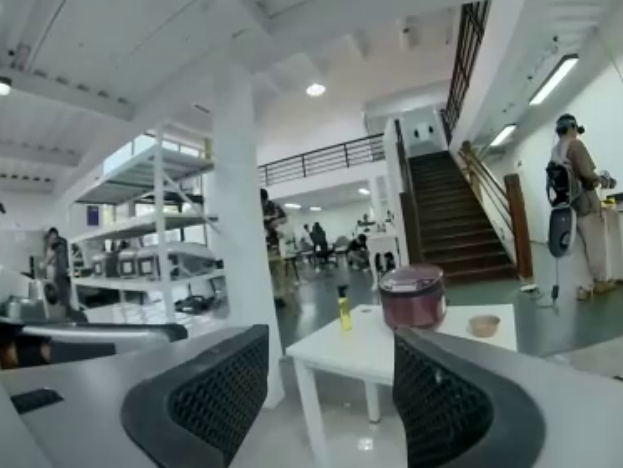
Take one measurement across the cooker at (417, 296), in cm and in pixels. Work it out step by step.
Actual size ≈ 23.9 cm
Edges: (379, 298), (445, 295)
Size in pixels = √((445 − 379)² + (298 − 295)²) = 66 px
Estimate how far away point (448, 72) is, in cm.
659.1
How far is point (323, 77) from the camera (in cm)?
771.8
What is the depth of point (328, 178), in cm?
767.2
